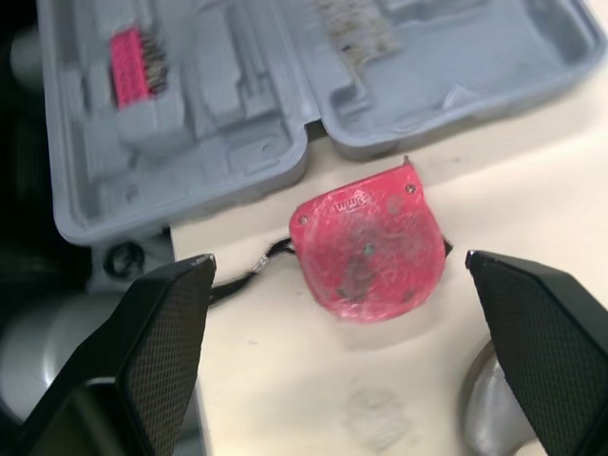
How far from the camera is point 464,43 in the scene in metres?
0.193

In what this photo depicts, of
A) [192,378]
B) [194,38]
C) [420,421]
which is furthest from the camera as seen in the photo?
[194,38]

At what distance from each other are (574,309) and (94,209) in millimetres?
192

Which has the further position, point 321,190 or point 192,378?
point 321,190

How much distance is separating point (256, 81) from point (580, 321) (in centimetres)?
17.4

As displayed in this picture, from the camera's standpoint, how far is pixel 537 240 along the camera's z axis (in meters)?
0.168

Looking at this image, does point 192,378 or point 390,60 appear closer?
point 192,378

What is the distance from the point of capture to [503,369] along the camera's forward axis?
0.083 m

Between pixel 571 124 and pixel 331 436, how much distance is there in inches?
7.29

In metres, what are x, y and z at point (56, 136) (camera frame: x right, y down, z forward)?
(-0.126, -0.047, 0.186)

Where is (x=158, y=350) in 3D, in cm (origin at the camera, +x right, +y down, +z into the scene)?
(-2.6, 2.1, 6.6)

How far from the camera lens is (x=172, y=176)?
0.187 metres

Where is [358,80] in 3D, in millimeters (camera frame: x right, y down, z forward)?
(26, -75, 187)

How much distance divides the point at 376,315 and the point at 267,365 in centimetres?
5.5

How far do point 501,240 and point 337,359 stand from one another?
9.2 cm

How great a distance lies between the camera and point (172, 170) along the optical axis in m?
0.188

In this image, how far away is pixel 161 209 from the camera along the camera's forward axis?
0.173 meters

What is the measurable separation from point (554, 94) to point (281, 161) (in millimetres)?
132

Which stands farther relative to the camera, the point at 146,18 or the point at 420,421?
the point at 146,18

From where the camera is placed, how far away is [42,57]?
0.666 feet

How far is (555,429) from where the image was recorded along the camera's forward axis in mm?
67

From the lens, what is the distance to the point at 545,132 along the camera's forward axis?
181mm

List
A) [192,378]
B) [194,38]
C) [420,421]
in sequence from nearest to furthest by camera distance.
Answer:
[192,378], [420,421], [194,38]
